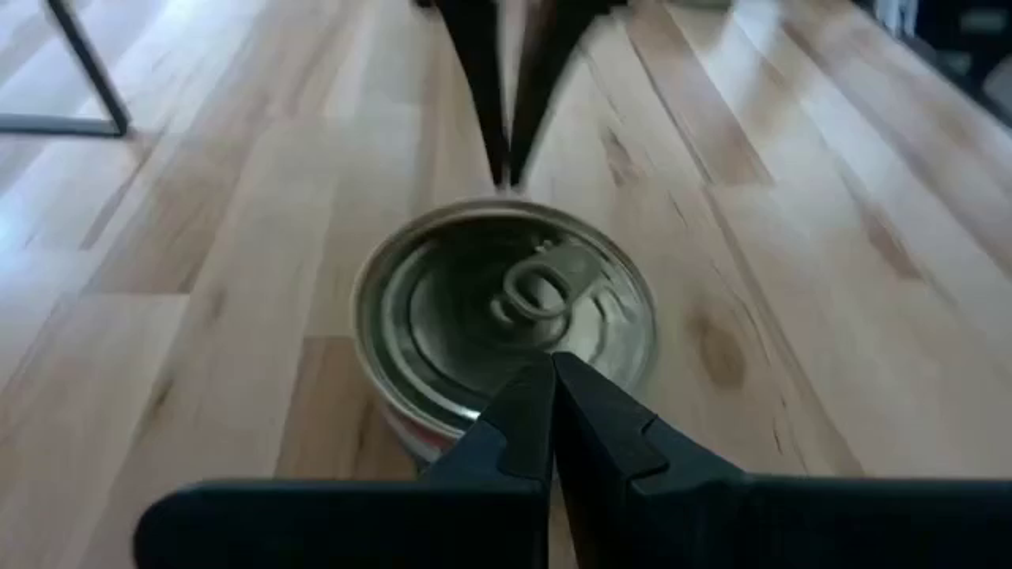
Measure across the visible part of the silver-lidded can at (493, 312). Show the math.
True span ≈ 8.3 cm
Edges: (363, 360), (632, 263)
Span in the image = sqrt((632 - 363)^2 + (360 - 263)^2) = 286 px
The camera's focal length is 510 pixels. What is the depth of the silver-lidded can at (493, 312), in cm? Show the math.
Depth = focal length * true span / span in the image = 510 * 8.3 / 286 = 14.8 cm
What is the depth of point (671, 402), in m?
0.177
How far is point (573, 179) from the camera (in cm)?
25.2
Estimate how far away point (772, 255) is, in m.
0.230
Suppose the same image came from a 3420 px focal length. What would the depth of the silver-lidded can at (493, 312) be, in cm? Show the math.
Depth = focal length * true span / span in the image = 3420 * 8.3 / 286 = 99.3 cm
